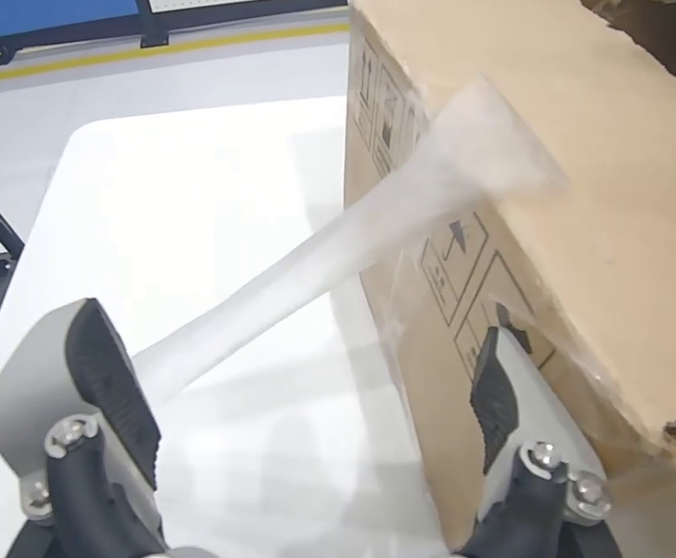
### Ranking the point at 54,4 and the table at 157,185 by distance from the camera, which comes out farther?
the point at 54,4

### Determine whether the point at 241,443 is positioned at a distance of less than 42 centimeters from the camera. Return a boolean.
true

### If I'm looking through this camera, how far away is the point at 84,209 in centimetres?
approx. 35.6 centimeters

